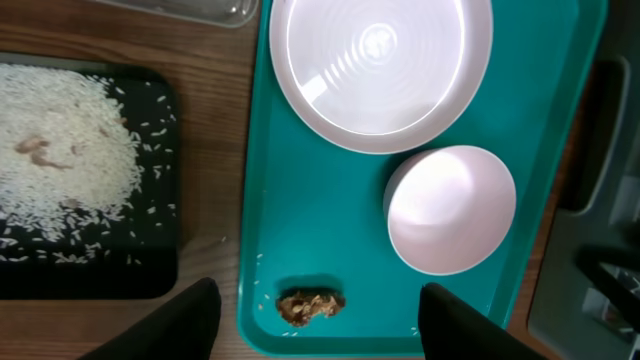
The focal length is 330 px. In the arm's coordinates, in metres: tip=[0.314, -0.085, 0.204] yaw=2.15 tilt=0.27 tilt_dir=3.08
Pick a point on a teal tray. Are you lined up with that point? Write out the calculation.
Teal tray: pixel (316, 243)
Going straight down, the gripper lands at: (283, 163)
Gap right in the picture ≈ 0.032 m
Gap up in the picture ≈ -0.082 m
Picture right, in the arm's axes = (cos(yaw), sin(yaw)) = (cos(2.15), sin(2.15)) = (-0.547, 0.837)
Picture up, in the arm's axes = (-sin(yaw), cos(yaw)) = (-0.837, -0.547)
Move = gap right × picture right + gap up × picture up = 0.032 × (-0.547, 0.837) + (-0.082) × (-0.837, -0.547) = (0.051, 0.072) m
Goal = tip + move = (0.314, -0.085) + (0.051, 0.072) = (0.365, -0.013) m
Length of the move = √(0.051² + 0.072²) = 0.088 m
Lined up (within 0.02 m)? 0.088 ≥ 0.02, so no
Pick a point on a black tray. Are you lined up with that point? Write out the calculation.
Black tray: pixel (34, 278)
Going straight down, the gripper lands at: (283, 163)
Gap right in the picture ≈ -0.216 m
Gap up in the picture ≈ -0.095 m
Picture right, in the arm's axes = (cos(yaw), sin(yaw)) = (cos(2.15), sin(2.15)) = (-0.547, 0.837)
Picture up, in the arm's axes = (-sin(yaw), cos(yaw)) = (-0.837, -0.547)
Move = gap right × picture right + gap up × picture up = -0.216 × (-0.547, 0.837) + (-0.095) × (-0.837, -0.547) = (0.198, -0.129) m
Goal = tip + move = (0.314, -0.085) + (0.198, -0.129) = (0.512, -0.214) m
Length of the move = √(0.198² + (-0.129)²) = 0.236 m
Lined up (within 0.02 m)? 0.236 ≥ 0.02, so no
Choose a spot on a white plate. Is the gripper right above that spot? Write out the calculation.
White plate: pixel (381, 60)
Going straight down, the gripper lands at: (283, 163)
Gap right in the picture ≈ 0.085 m
Gap up in the picture ≈ 0.090 m
Picture right, in the arm's axes = (cos(yaw), sin(yaw)) = (cos(2.15), sin(2.15)) = (-0.547, 0.837)
Picture up, in the arm's axes = (-sin(yaw), cos(yaw)) = (-0.837, -0.547)
Move = gap right × picture right + gap up × picture up = 0.085 × (-0.547, 0.837) + 0.090 × (-0.837, -0.547) = (-0.122, 0.022) m
Goal = tip + move = (0.314, -0.085) + (-0.122, 0.022) = (0.192, -0.063) m
Length of the move = √((-0.122)² + 0.022²) = 0.124 m
Lined up (within 0.02 m)? 0.124 ≥ 0.02, so no
